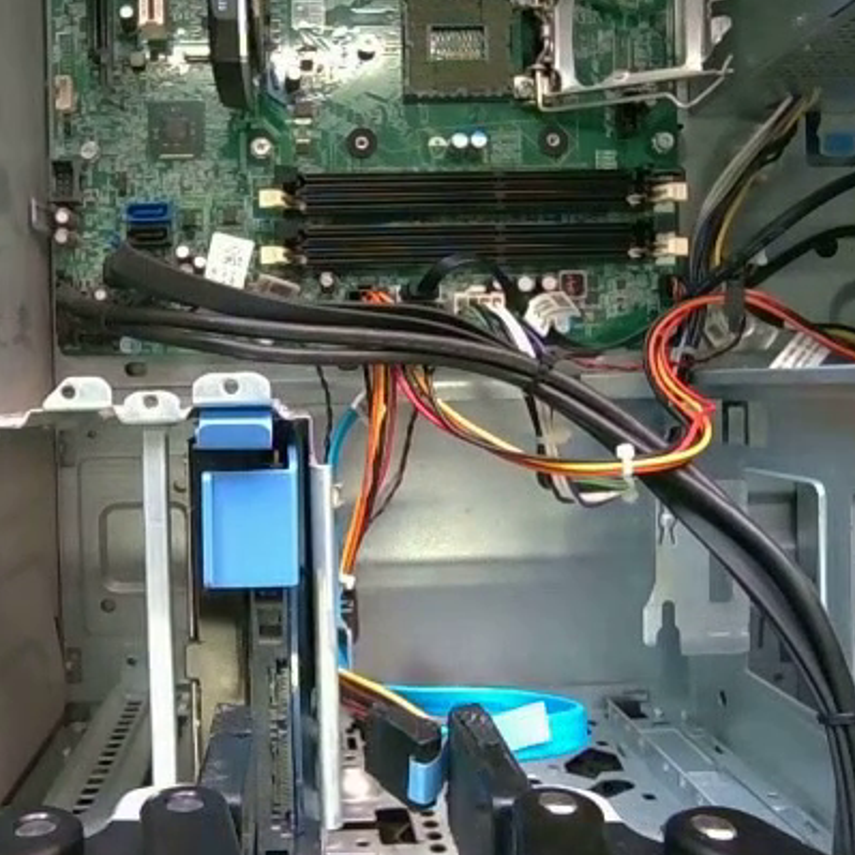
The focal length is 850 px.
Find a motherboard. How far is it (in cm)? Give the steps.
Location: (311, 103)
Edge pixels: (52, 112), (676, 112)
Size in the image = 676 - 52 = 624 px
True size: about 24.3 cm
Depth = focal length * true size / size in the image = 850 * 24.3 / 624 = 33.1 cm
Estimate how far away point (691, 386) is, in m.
0.317
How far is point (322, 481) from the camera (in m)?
0.201
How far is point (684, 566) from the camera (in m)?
0.290
